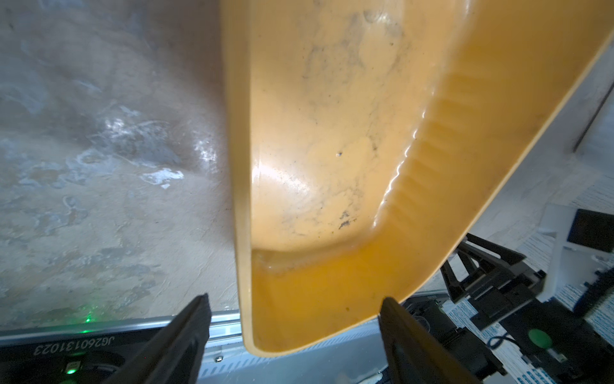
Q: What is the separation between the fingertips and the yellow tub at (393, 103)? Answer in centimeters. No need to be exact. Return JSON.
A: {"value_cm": 13}
